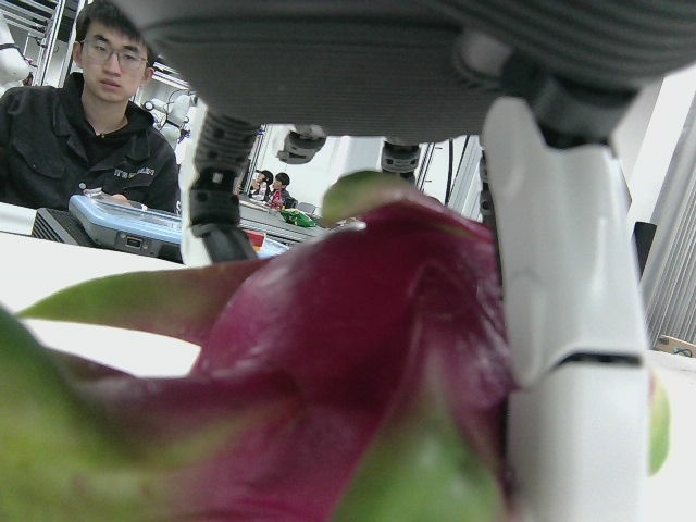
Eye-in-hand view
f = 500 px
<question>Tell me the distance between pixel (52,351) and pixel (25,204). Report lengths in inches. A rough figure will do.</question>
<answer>The distance is about 54 in.</answer>
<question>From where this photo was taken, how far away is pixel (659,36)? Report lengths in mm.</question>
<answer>Somewhere near 61 mm.</answer>
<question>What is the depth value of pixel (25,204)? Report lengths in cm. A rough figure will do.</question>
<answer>It's about 121 cm away.</answer>
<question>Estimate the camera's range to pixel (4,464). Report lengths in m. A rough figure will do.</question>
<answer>It's 0.06 m away.</answer>
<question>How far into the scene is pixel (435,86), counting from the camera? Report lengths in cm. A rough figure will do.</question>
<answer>Depth: 9 cm.</answer>
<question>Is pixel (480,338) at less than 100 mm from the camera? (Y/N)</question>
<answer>Y</answer>
